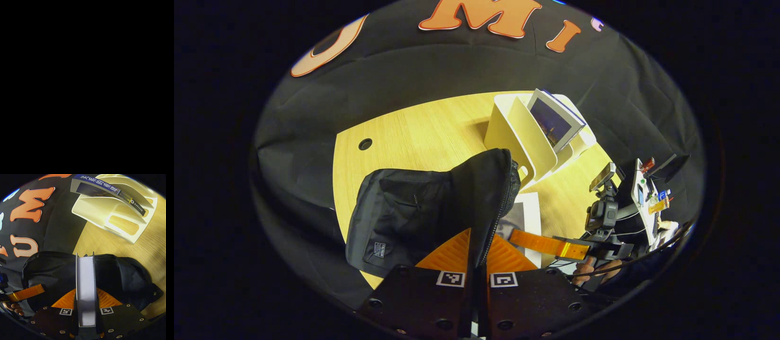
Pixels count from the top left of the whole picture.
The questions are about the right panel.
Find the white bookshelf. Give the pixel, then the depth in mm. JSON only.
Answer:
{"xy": [505, 132], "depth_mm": 358}

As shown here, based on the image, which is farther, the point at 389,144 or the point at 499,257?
the point at 389,144

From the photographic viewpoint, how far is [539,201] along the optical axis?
0.434 meters

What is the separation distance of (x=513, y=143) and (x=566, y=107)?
0.180m

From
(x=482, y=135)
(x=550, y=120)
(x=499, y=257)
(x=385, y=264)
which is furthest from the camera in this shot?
(x=482, y=135)

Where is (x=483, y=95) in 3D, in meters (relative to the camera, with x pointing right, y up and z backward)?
(0.032, 0.436, -0.663)

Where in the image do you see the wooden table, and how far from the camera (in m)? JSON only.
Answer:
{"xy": [420, 132], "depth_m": 0.500}

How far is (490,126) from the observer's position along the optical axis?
0.427 metres

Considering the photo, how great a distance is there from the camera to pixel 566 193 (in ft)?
1.513

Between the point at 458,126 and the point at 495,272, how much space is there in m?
0.544

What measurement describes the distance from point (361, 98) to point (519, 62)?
0.648 m

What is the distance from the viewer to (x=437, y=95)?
556 mm

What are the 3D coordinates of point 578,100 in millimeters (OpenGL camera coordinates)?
(703, 568, -756)

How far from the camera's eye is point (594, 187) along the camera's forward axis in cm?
26.2

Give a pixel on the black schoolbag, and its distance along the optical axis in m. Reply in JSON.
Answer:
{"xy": [401, 212], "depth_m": 0.313}

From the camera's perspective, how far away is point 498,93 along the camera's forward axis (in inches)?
26.14

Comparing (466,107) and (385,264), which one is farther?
(466,107)

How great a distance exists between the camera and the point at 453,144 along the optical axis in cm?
49.1

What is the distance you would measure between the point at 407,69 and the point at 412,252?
0.602m

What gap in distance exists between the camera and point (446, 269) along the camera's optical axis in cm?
7.3
